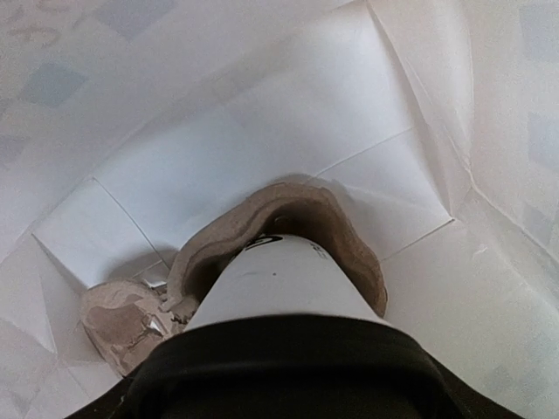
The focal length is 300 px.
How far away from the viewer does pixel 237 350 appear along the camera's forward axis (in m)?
0.059

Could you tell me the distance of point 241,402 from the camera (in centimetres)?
5.5

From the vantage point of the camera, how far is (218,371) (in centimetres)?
5.7

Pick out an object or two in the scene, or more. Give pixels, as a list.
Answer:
- carrier [287, 204]
- takeout coffee [285, 279]
